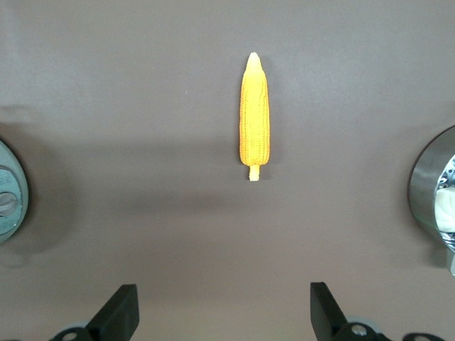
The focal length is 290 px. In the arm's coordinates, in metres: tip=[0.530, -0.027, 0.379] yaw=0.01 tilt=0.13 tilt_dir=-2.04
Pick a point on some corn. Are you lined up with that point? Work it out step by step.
Corn: pixel (255, 107)
Where the gripper would land: (248, 168)
Offset right in the image ≈ 0.011 m
Offset up in the image ≈ 0.101 m
Image right, in the arm's axes = (cos(yaw), sin(yaw)) = (cos(0.01), sin(0.01)) = (1.000, 0.010)
Image up, in the arm's axes = (-sin(yaw), cos(yaw)) = (-0.010, 1.000)
Move = offset right · image right + offset up · image up = 0.011 · (1.000, 0.010) + 0.101 · (-0.010, 1.000) = (0.010, 0.101) m
Goal = tip + move = (0.530, -0.027) + (0.010, 0.101) = (0.540, 0.074) m
Distance to move = √(0.010² + 0.101²) = 0.101 m
Lined up (within 0.02 m)? 0.101 ≥ 0.02, so no
